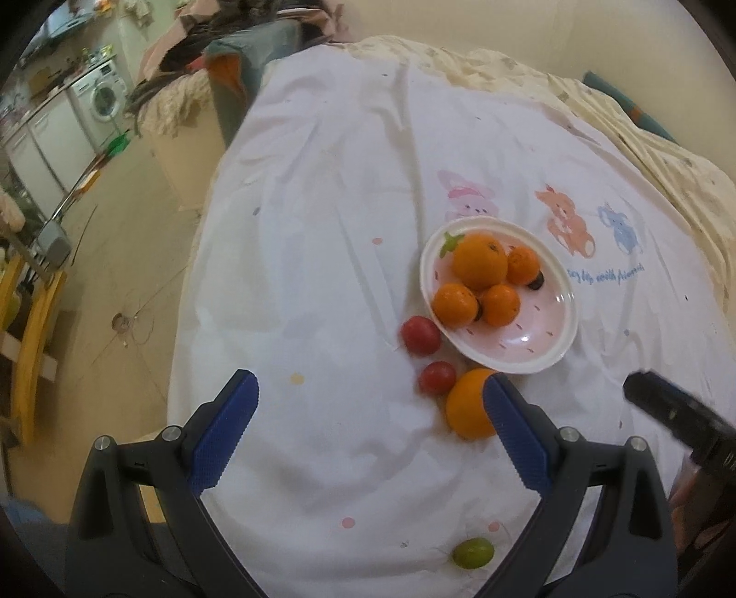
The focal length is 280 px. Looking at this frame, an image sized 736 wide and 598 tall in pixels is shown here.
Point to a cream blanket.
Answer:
(644,151)

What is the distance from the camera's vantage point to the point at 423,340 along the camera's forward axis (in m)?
0.248

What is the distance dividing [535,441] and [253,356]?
21.0cm

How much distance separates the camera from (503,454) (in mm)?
209

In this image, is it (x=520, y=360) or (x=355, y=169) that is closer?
(x=520, y=360)

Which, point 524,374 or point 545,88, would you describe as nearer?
point 524,374

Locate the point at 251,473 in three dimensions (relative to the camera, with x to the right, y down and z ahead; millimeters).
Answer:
(-91, 137, 173)

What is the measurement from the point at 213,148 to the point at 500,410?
2.776 feet

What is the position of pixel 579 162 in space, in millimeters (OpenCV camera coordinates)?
(483, -306, 466)

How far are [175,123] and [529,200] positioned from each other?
0.780 metres

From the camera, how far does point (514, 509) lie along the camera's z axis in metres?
0.173

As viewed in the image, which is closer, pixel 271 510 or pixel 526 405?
pixel 526 405

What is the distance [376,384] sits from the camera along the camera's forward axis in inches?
9.18

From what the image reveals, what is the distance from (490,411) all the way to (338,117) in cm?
50.7

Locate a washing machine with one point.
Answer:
(103, 98)

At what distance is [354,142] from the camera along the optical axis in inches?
15.66

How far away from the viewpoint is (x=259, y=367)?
0.698 feet

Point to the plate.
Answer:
(529, 364)

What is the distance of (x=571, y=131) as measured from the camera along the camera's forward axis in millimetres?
567

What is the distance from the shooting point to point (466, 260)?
0.279m
